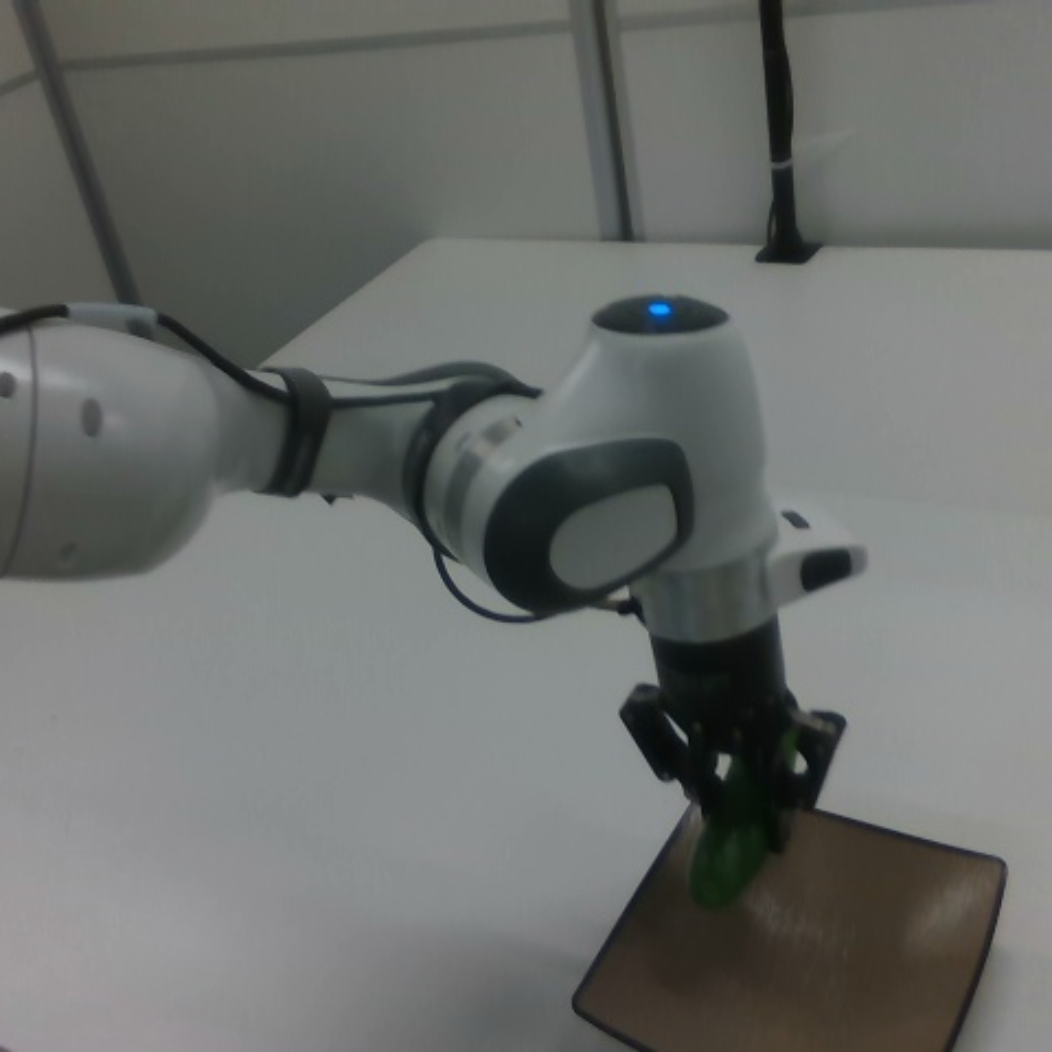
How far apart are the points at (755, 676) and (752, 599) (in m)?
0.054
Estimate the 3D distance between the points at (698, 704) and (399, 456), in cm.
21.8
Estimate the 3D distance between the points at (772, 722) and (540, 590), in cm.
20.1
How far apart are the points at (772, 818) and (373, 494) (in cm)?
31.6
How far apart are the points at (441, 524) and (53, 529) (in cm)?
21.6
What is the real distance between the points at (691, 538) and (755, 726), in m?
0.150
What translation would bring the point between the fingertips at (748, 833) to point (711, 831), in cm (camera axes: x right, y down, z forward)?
-2.4, -0.2, -0.1
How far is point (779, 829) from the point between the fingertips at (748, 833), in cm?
3.1
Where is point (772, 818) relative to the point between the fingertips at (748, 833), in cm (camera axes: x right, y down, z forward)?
0.9, -1.7, -3.4
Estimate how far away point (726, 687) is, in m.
0.739
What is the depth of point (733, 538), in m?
0.690
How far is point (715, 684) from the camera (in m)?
0.739
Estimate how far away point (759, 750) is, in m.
0.780
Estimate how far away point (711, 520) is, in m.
0.684
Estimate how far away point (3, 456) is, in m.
0.495
